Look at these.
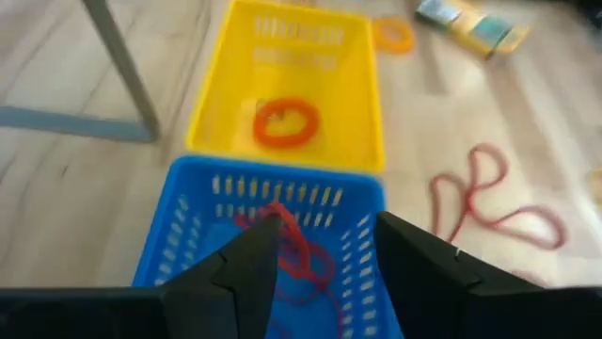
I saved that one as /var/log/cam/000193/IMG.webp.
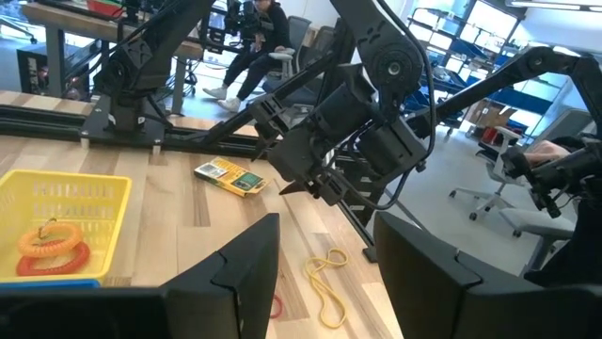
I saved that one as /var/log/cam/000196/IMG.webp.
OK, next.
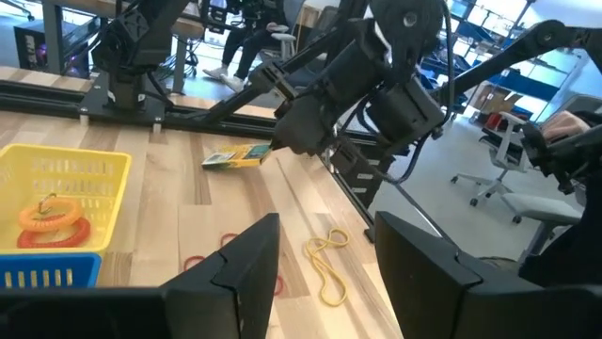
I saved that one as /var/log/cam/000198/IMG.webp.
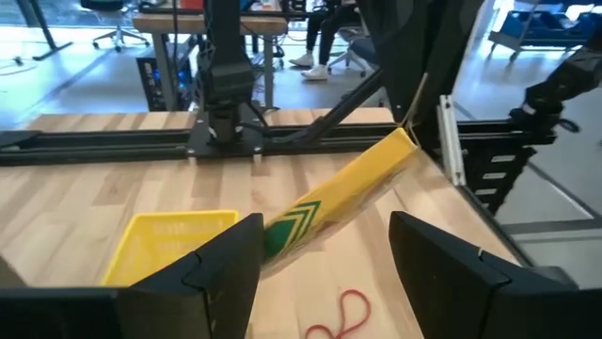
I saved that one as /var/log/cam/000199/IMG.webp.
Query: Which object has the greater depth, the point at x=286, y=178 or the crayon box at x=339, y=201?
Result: The point at x=286, y=178.
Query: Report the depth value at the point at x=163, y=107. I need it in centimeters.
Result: Roughly 235.8 cm.
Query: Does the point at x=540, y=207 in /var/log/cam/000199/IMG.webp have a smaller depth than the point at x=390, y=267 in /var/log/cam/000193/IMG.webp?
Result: No.
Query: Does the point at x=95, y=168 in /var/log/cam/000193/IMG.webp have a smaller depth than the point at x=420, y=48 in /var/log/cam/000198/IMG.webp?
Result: Yes.
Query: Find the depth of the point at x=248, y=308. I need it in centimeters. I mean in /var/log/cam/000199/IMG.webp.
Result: Roughly 8.7 cm.
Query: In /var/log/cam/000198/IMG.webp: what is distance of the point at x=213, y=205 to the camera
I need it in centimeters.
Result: Roughly 40.9 cm.
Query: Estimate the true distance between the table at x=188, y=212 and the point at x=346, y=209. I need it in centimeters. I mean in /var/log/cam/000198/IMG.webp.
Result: Roughly 24.3 cm.
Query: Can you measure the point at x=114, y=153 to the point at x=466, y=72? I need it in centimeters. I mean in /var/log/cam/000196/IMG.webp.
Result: Roughly 512.7 cm.
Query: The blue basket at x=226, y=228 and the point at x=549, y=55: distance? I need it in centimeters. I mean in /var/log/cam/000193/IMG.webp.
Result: Roughly 41.6 cm.
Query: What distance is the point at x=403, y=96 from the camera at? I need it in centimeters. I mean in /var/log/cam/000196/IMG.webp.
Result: Roughly 33.5 cm.
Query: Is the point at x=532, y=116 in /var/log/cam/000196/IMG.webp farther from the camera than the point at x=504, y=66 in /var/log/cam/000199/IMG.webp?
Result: Yes.
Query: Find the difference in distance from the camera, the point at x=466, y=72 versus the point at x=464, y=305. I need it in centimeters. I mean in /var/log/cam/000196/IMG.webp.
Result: Roughly 449.7 cm.
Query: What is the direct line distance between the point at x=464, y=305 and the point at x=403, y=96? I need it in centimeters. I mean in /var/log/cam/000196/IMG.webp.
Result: Roughly 30.8 cm.
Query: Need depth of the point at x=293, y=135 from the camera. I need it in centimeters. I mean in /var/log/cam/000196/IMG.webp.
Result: Roughly 37.6 cm.
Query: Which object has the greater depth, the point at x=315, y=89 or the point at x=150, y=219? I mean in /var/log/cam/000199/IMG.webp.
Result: The point at x=315, y=89.
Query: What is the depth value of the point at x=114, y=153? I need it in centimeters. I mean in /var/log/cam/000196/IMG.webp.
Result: Roughly 50.2 cm.
